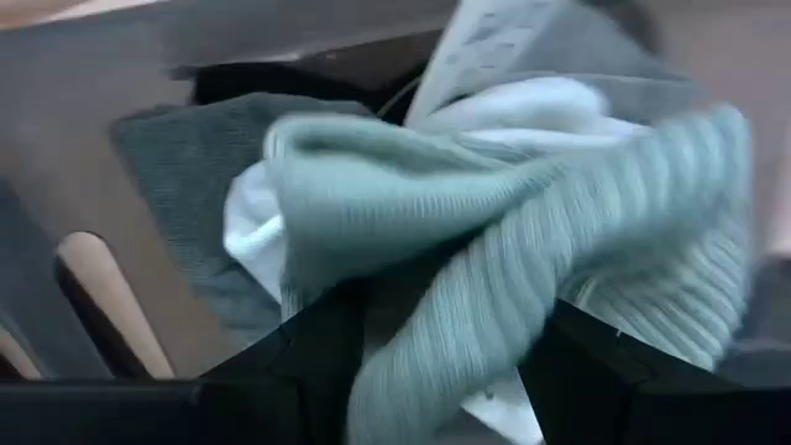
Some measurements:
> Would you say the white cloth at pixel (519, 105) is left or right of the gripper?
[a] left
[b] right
b
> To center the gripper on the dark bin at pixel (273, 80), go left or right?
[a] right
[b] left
b
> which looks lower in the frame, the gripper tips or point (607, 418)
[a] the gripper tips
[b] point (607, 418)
b
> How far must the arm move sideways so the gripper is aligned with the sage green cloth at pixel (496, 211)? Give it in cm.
1.2 cm to the right
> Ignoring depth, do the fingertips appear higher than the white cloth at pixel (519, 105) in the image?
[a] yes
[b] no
b
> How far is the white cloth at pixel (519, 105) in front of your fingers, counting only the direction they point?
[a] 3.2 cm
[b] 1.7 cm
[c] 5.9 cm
a
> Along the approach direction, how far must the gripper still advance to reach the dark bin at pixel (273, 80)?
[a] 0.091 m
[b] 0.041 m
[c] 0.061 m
c
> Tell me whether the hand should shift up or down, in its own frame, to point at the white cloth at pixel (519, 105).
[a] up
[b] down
a
